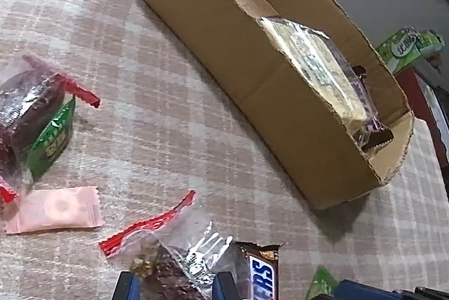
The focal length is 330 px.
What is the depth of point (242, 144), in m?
0.23
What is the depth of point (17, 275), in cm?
13.7
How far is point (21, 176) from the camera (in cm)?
14.4
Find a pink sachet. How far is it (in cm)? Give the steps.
Location: (69, 208)
Edge pixels: (51, 189), (54, 229)
Size in pixels = sqrt((54 - 51)^2 + (229 - 189)^2) = 40 px
Real size: about 2.0 cm
Distance from the camera = focal length * real size / size in pixels = 330 * 2.0 / 40 = 16.5 cm
